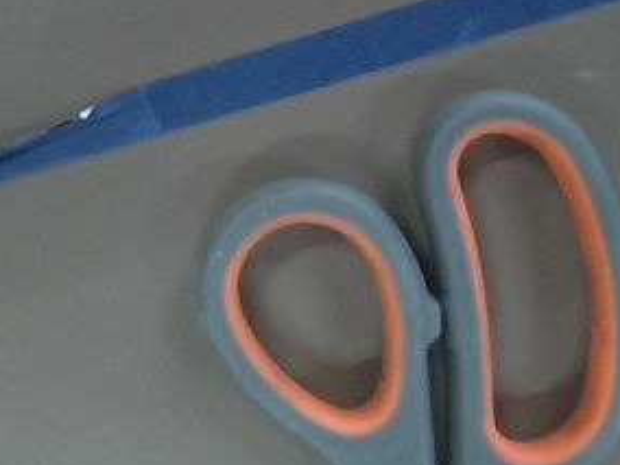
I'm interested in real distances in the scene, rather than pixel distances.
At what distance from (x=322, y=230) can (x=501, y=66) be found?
1.75 inches

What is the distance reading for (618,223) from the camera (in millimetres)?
198

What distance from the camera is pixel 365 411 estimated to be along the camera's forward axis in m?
0.193

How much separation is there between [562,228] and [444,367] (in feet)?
0.112

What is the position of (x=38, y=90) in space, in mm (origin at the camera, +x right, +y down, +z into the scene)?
(-51, -27, 186)

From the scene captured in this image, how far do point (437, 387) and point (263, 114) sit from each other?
0.205 ft

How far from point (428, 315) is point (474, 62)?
4.8 centimetres

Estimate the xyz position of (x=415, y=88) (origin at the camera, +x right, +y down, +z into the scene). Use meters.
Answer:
(0.019, -0.027, 0.193)

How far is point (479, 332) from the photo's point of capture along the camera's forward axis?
0.644ft

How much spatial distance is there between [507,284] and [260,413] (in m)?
0.053

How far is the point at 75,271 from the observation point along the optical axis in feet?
0.625

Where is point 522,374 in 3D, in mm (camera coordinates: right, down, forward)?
(40, 27, 201)

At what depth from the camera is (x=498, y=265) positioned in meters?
0.198

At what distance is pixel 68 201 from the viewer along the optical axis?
0.620 feet

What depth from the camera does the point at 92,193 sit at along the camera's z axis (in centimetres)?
18.9

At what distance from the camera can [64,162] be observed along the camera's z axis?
0.617ft

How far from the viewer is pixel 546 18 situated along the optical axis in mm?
194
